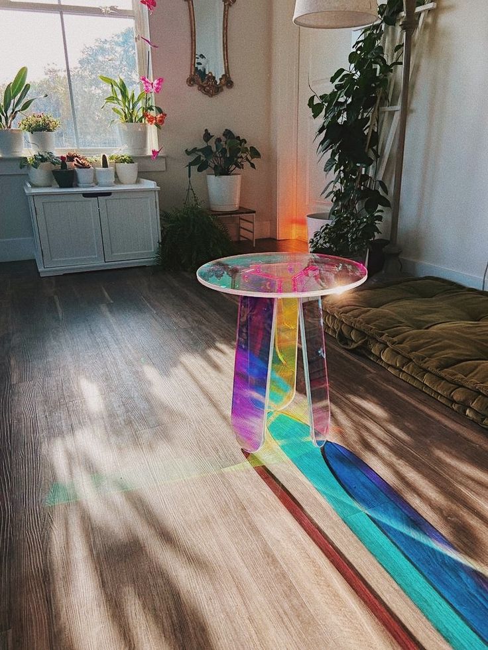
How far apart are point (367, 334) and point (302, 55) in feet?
9.99

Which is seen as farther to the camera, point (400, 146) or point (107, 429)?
point (400, 146)

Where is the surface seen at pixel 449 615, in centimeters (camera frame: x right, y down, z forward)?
(41, 59, 96)

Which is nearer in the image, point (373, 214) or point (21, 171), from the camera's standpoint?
point (373, 214)

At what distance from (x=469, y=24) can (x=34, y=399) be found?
9.55 feet

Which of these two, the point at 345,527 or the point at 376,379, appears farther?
the point at 376,379

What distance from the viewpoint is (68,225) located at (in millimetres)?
3350

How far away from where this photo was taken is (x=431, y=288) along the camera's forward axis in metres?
2.62

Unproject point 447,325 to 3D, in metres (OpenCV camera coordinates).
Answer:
(0.87, 0.00, 2.03)

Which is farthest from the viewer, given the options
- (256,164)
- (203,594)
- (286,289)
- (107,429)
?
(256,164)

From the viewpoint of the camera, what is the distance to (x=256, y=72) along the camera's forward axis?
4258mm

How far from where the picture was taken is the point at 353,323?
218cm

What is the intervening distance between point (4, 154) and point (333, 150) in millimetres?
2433

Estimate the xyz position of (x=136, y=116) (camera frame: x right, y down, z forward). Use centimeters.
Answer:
(-88, -172, 392)

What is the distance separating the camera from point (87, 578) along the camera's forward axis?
41.9 inches

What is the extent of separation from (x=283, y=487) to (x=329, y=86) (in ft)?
11.2

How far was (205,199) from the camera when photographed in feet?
14.5

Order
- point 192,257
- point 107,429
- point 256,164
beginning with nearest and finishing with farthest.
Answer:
point 107,429 → point 192,257 → point 256,164

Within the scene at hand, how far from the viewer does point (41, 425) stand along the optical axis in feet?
5.43

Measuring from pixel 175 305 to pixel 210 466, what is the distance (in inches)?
61.5

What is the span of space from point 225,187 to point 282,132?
77 centimetres

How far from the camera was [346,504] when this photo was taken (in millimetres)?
1265

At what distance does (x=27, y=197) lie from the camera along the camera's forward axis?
12.1 feet
